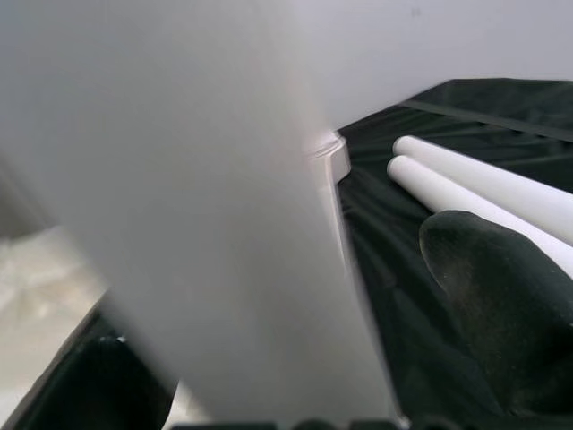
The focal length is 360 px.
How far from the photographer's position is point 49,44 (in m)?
0.065

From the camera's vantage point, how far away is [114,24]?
0.068m

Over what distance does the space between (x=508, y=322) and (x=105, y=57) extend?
0.302 ft

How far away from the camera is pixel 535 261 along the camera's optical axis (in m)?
0.067

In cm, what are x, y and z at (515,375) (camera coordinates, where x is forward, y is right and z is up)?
(6.2, 3.9, -2.8)

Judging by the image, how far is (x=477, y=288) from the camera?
2.86 inches

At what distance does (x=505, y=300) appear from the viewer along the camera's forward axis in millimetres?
66

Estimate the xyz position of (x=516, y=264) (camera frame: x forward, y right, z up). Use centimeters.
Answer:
(6.7, 4.2, -1.0)

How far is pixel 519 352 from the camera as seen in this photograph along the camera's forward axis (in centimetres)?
6.1

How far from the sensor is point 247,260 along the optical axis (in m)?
0.079

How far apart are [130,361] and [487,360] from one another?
6.7 centimetres

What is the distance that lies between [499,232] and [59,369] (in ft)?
0.290

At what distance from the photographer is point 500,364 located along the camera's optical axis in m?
0.065

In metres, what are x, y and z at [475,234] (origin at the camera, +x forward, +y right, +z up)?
(0.080, 0.042, -0.005)

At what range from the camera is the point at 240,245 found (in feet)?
0.274
